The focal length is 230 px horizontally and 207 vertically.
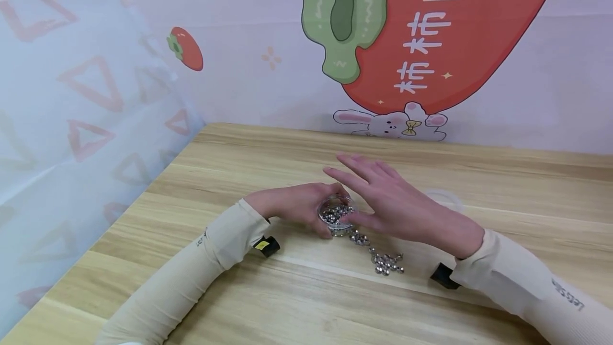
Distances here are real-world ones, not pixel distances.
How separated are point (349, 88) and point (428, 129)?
0.647 feet

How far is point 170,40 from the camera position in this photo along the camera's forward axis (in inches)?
18.06

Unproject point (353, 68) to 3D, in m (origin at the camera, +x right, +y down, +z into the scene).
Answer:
(0.075, -0.210, 0.410)

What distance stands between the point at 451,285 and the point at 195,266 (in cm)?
31.2

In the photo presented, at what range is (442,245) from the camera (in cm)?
24.2

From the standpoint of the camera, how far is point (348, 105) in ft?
1.617

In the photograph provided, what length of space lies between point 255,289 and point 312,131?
0.397m

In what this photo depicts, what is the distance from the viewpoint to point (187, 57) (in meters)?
0.483

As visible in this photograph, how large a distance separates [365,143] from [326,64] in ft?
0.685

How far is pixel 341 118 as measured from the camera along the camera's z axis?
1.669 feet

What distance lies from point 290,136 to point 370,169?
30.7 cm

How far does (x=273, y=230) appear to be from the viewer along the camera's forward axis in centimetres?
39.1

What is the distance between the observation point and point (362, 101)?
0.464 metres

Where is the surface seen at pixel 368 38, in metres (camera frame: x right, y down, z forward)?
(0.093, -0.243, 0.370)

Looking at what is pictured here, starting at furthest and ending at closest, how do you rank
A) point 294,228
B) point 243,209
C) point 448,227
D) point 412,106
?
point 412,106 → point 294,228 → point 243,209 → point 448,227

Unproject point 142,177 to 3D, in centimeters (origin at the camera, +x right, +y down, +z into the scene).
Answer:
(-37.8, 1.2, 50.1)

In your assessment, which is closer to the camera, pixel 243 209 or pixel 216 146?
pixel 243 209

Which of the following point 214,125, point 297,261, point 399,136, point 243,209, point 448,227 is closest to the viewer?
point 448,227

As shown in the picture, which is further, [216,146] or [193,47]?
[216,146]

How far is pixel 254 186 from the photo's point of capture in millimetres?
473

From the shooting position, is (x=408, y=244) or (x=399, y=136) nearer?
(x=408, y=244)

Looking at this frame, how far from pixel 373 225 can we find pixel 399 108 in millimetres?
292

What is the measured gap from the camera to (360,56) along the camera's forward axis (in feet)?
1.296
